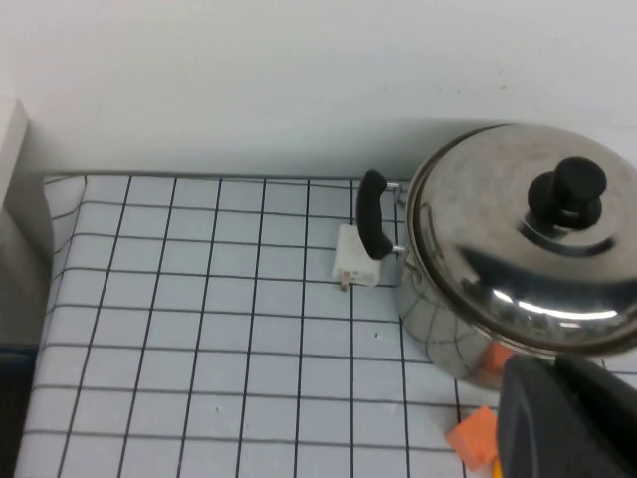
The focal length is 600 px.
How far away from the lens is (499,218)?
0.458m

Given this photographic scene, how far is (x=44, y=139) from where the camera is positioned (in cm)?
65.4

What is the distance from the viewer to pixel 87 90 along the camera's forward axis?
59.5 cm

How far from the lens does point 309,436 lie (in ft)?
1.712

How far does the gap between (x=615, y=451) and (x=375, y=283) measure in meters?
0.522

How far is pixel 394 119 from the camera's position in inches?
24.50

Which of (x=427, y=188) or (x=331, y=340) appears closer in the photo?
(x=427, y=188)

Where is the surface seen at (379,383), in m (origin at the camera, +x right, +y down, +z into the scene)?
(0.060, 0.125, 0.552)

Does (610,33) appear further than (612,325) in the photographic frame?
Yes

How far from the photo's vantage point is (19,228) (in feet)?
2.449

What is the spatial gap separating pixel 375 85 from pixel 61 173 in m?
0.371

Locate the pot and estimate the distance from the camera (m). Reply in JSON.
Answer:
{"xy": [439, 329], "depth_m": 0.509}

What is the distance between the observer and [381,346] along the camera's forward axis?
22.54 inches

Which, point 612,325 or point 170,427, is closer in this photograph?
point 612,325

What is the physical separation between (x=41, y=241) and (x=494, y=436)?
2.037ft

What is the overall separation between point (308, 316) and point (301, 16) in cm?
27.4

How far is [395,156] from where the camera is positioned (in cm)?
67.1

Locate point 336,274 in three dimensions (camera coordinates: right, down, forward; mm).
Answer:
(22, 27, 596)
